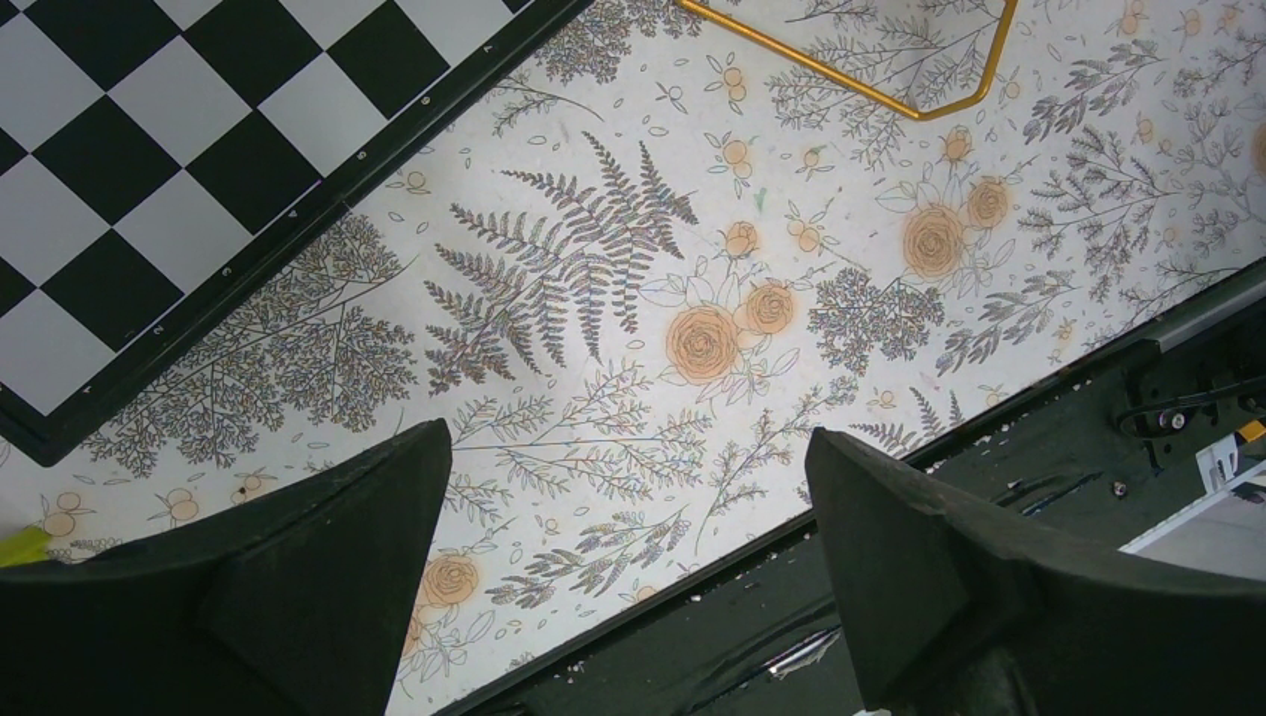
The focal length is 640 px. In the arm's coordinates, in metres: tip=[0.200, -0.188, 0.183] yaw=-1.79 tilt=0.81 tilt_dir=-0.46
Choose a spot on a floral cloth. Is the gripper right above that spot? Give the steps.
Floral cloth: at (691, 261)
Spot straight below the gripper: (542, 370)
Gap right in the picture ≈ 0.075 m
Gap up in the picture ≈ 0.055 m
Picture right, in the arm's axes = (cos(yaw), sin(yaw)) = (cos(-1.79), sin(-1.79)) = (-0.217, -0.976)
Picture up, in the arm's axes = (-sin(yaw), cos(yaw)) = (0.976, -0.217)
Move = gap right × picture right + gap up × picture up = 0.075 × (-0.217, -0.976) + 0.055 × (0.976, -0.217) = (0.037, -0.085) m
Target = tip + move = (0.200, -0.188) + (0.037, -0.085) = (0.237, -0.273) m
Distance to move = √(0.037² + (-0.085)²) = 0.093 m
Lined up (within 0.02 m)? 0.093 ≥ 0.02, so no
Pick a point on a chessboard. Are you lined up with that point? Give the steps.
Chessboard: at (208, 118)
Spot straight below the gripper: (542, 370)
Gap right in the picture ≈ -0.134 m
Gap up in the picture ≈ 0.105 m
Picture right, in the arm's axes = (cos(yaw), sin(yaw)) = (cos(-1.79), sin(-1.79)) = (-0.217, -0.976)
Picture up, in the arm's axes = (-sin(yaw), cos(yaw)) = (0.976, -0.217)
Move = gap right × picture right + gap up × picture up = -0.134 × (-0.217, -0.976) + 0.105 × (0.976, -0.217) = (0.132, 0.108) m
Target = tip + move = (0.200, -0.188) + (0.132, 0.108) = (0.332, -0.080) m
Distance to move = √(0.132² + 0.108²) = 0.171 m
Lined up (within 0.02 m)? 0.171 ≥ 0.02, so no
